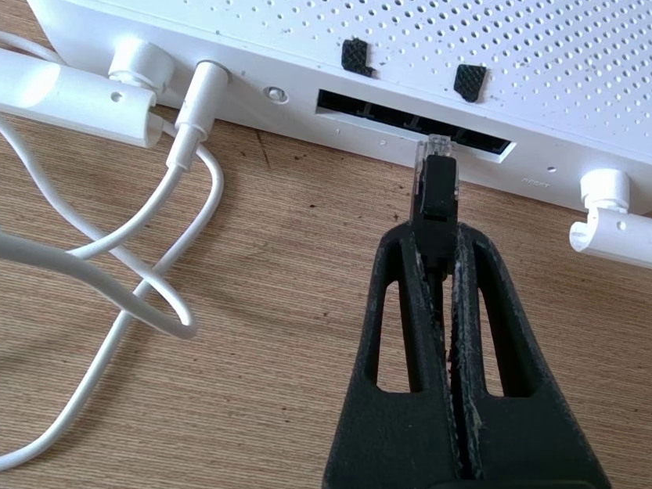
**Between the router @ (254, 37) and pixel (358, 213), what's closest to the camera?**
the router @ (254, 37)

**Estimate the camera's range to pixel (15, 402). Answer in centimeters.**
12 centimeters

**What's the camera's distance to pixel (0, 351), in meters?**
0.13 meters

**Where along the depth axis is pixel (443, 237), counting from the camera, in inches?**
4 inches

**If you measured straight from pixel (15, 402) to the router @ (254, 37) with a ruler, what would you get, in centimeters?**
10 centimeters

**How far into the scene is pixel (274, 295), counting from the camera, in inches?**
5 inches

